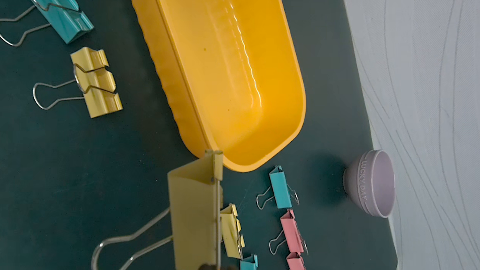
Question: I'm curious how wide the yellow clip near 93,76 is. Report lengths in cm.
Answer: Looks like 2.9 centimetres.

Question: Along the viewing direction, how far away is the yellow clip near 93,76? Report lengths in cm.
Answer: Approximately 21.3 centimetres.

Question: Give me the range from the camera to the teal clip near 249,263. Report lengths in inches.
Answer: 12.5 inches, roughly.

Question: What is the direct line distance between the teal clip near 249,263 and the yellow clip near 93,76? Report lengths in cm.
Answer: Around 26.2 centimetres.

